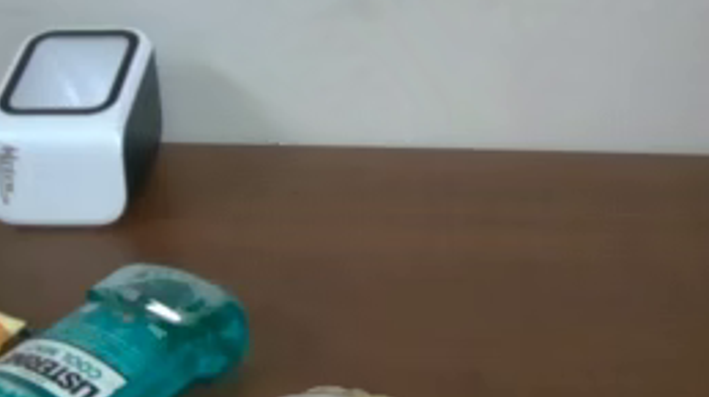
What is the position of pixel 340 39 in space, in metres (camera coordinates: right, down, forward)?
(-0.009, -0.106, 0.606)

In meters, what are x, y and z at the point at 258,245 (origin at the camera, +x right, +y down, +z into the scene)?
(-0.055, 0.028, 0.518)

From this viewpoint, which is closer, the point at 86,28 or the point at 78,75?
the point at 78,75

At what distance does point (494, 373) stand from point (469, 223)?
0.475ft

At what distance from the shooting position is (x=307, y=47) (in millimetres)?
611

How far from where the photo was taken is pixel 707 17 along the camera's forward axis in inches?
22.17

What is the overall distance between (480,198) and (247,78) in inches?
7.41

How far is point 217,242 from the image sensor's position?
1.706ft

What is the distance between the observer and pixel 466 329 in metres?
0.431

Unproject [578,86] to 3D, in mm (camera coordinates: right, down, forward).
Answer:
(150, -74, 595)

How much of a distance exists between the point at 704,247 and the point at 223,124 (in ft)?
1.114

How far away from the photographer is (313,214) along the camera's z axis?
21.57 inches

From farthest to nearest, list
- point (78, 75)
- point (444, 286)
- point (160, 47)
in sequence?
point (160, 47)
point (78, 75)
point (444, 286)

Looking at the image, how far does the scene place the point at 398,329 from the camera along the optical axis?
0.434m

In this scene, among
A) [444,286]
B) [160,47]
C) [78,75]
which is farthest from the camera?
[160,47]

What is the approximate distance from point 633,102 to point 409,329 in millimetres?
262

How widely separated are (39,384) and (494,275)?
240mm

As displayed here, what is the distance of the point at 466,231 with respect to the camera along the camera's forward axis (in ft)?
1.711

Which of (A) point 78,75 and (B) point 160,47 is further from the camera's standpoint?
(B) point 160,47

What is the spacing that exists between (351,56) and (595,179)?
0.182 metres

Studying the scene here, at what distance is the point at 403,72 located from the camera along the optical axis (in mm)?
609

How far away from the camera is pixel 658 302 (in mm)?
447
